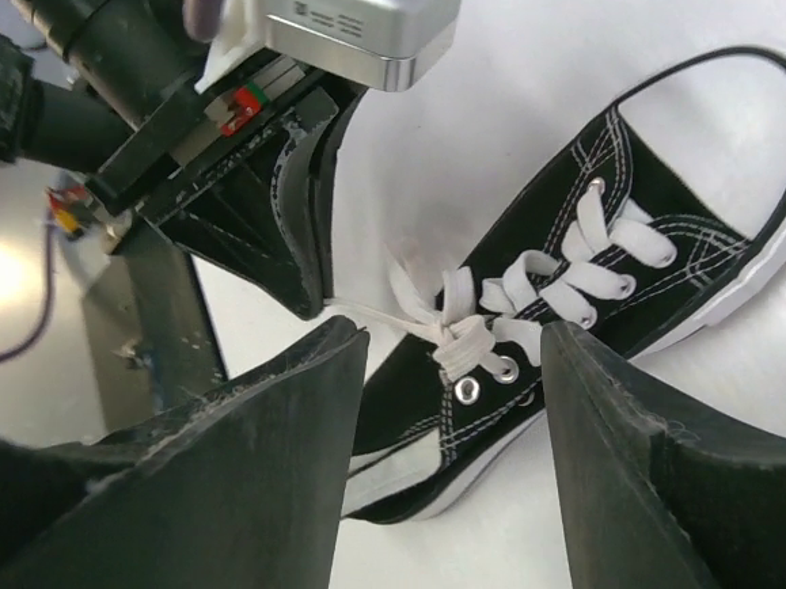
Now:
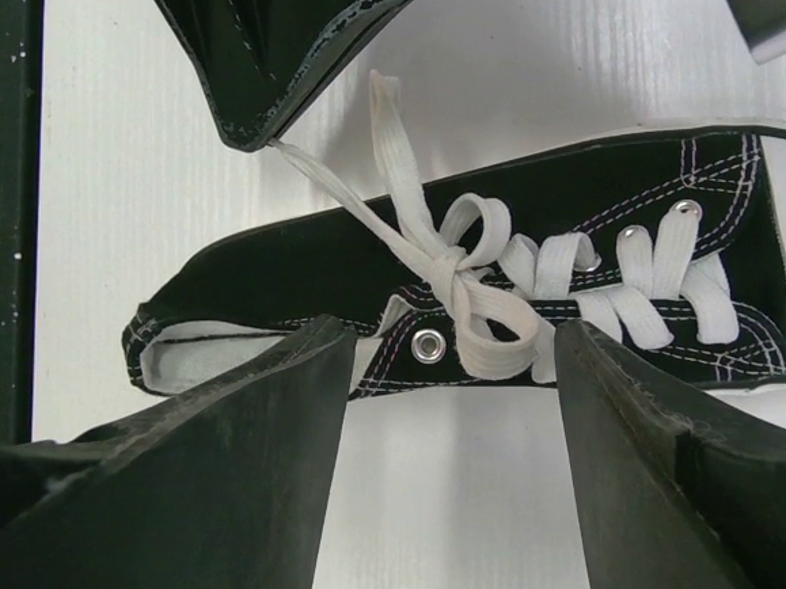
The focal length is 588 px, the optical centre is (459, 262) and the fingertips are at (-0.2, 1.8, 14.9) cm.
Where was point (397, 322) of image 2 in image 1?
[445, 387]
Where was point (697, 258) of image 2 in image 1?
[614, 211]
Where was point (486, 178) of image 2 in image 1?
[476, 256]
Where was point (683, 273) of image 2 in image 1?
[605, 228]
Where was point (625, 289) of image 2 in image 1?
[572, 266]
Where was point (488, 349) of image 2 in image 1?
[492, 365]
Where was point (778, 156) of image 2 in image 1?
[630, 108]
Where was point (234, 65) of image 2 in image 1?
[269, 271]
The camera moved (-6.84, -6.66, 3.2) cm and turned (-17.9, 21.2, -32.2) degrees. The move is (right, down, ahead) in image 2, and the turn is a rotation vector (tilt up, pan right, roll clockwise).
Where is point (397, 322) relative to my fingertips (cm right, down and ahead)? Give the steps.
In image 1: (445, 387)
Lens distortion: small
Without the rotation = (445, 387) rotated by (17.9, -21.2, 32.2) degrees = (208, 118)
Parallax in y = 118 - 322 = -204 px
Pixels from centre = 118 - 262 = -144 px
Depth = (focal length × move down - pixels from centre × move ahead) / parallax = (588 × (-6.66) - (-144) × 3.2) / (-204) = (-3916.08 - (-460.8)) / (-204) = -3455.28 / (-204) = 16.9 cm
Right of the camera = (x - centre x) × depth / focal length = (397 - 459) × 16.9 / 588 = -1.8 cm
Down from the camera = (y - centre y) × depth / focal length = (322 - 262) × 16.9 / 588 = 1.7 cm
Offset = (right, down, depth) - fingertips = (-1.8, 1.7, 16.9) - (-0.2, 1.8, 14.9) = (-1.6, -0.1, 2.0) cm
Between the fingers? maybe
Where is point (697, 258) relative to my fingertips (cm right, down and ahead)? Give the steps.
In image 1: (614, 211)
Lens distortion: small
Without the rotation = (614, 211) rotated by (17.9, -21.2, 32.2) degrees = (461, 63)
Parallax in x = 461 - 697 = -236 px
Pixels from centre = 461 - 459 = 2 px
Depth = (focal length × move right - pixels from centre × move ahead) / parallax = (588 × (-6.84) - 2 × 3.2) / (-236) = (-4021.92 - 6.4) / (-236) = -4028.32 / (-236) = 17.1 cm
Right of the camera = (x - centre x) × depth / focal length = (697 - 459) × 17.1 / 588 = 6.9 cm
Down from the camera = (y - centre y) × depth / focal length = (258 - 262) × 17.1 / 588 = -0.1 cm
Offset = (right, down, depth) - fingertips = (6.9, -0.1, 17.1) - (-0.2, 1.8, 14.9) = (7.1, -1.9, 2.2) cm
Between the fingers? no
